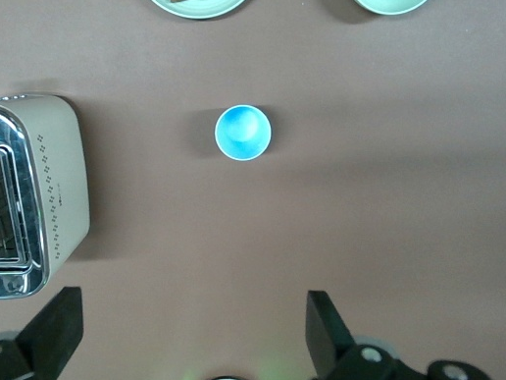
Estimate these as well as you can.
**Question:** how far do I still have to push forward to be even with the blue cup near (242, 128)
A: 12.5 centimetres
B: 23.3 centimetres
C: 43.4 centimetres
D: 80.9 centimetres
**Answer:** C

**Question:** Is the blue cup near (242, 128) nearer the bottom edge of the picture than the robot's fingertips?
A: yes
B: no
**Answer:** B

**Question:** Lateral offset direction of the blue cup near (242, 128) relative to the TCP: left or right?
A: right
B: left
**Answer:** A

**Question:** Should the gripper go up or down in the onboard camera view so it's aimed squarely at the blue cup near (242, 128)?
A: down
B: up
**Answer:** B

